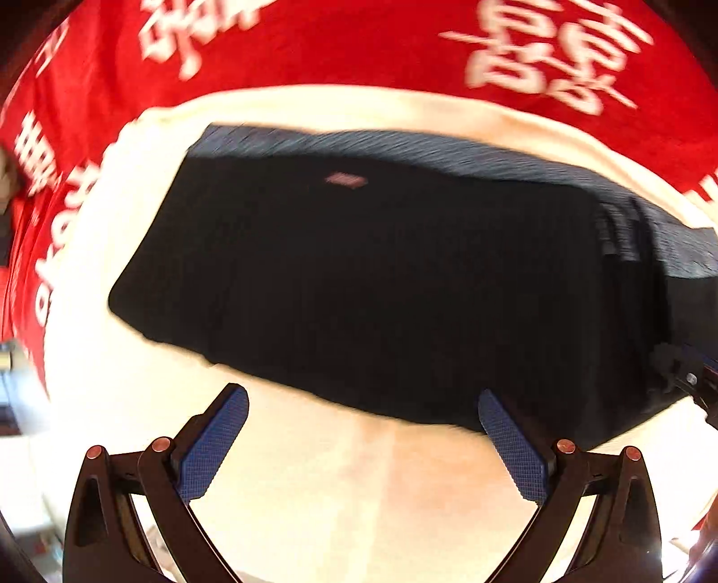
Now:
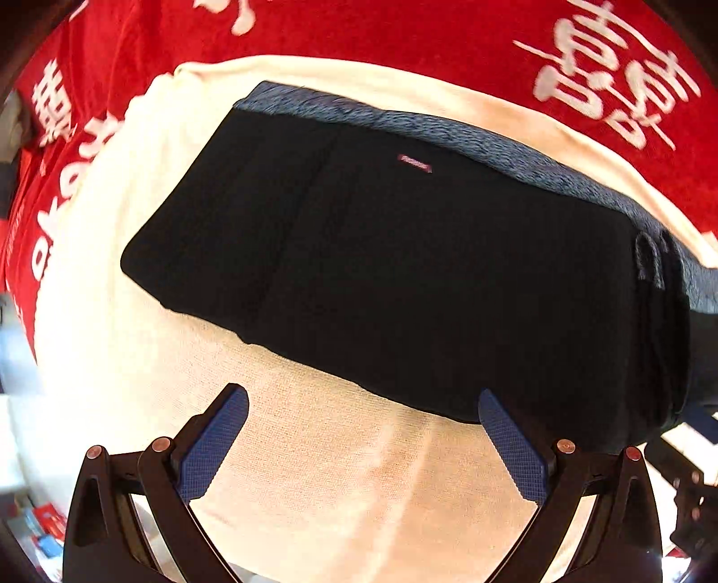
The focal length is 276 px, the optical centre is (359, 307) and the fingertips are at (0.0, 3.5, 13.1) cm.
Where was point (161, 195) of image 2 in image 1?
[137, 239]
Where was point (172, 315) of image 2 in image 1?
[154, 346]
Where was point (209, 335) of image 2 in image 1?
[185, 361]
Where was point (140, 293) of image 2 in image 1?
[127, 329]
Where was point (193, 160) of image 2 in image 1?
[161, 204]
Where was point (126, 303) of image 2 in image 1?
[116, 339]
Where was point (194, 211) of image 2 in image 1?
[164, 251]
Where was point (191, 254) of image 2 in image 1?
[163, 288]
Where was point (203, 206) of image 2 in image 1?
[171, 247]
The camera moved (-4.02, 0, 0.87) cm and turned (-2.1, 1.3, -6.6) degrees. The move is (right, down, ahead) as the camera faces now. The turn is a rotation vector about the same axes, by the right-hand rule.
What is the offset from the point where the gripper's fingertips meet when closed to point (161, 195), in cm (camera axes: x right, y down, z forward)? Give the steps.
In image 1: (137, 239)
Lens distortion: too large to triangulate
Depth ≈ 19.6 cm
Right of the camera ≈ -18.9 cm
Down from the camera ≈ -10.7 cm
Offset = (right, down, depth) - fingertips = (-18.9, -10.7, 19.6) - (0.0, 3.5, 13.1) = (-18.9, -14.2, 6.5) cm
Between the fingers? no
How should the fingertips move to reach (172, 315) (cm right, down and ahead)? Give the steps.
In image 1: (154, 346)
Lens distortion: too large to triangulate
Depth ≈ 17.9 cm
Right of the camera ≈ -14.6 cm
Down from the camera ≈ 0.6 cm
Offset = (right, down, depth) - fingertips = (-14.6, 0.6, 17.9) - (0.0, 3.5, 13.1) = (-14.6, -2.9, 4.8) cm
Between the fingers? no
